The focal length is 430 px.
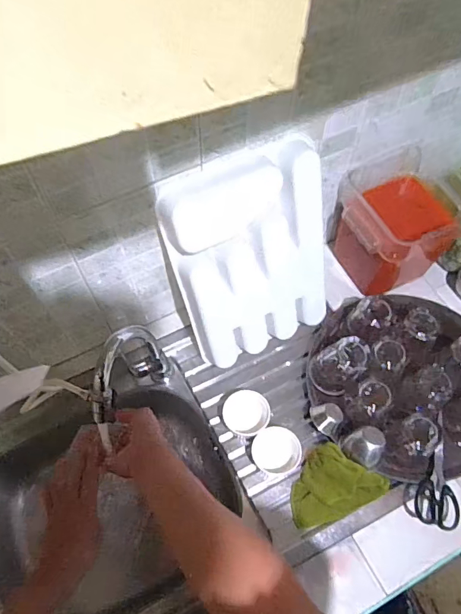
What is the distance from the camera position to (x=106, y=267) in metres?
0.656

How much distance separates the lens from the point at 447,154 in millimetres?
880

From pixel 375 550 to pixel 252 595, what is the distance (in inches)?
12.62

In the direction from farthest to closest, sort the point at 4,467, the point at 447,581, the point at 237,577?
the point at 447,581, the point at 4,467, the point at 237,577

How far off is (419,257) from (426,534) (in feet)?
1.634

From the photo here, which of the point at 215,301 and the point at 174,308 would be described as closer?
the point at 215,301

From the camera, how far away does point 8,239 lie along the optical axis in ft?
1.799

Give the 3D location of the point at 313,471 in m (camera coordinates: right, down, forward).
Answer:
(0.131, 0.265, 0.655)

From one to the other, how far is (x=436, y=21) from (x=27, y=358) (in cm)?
73.3

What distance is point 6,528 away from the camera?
0.676 metres

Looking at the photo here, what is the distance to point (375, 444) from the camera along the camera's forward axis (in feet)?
2.120

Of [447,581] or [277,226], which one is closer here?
[277,226]

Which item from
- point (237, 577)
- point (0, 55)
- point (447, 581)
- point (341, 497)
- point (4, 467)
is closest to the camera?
point (0, 55)

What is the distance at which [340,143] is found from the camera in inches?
28.38

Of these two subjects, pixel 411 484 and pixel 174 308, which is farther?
pixel 174 308

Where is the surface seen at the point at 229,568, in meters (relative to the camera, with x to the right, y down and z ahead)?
(-0.002, 0.273, 0.409)

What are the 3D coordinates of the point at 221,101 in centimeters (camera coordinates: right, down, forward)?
(-0.4, -7.8, 19.1)

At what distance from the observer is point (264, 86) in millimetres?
193

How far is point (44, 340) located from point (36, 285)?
13.1 centimetres

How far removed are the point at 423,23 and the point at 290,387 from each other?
0.546m

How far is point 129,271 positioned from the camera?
0.687 meters

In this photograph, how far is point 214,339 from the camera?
72.2 cm

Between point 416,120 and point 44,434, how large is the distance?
32.99 inches
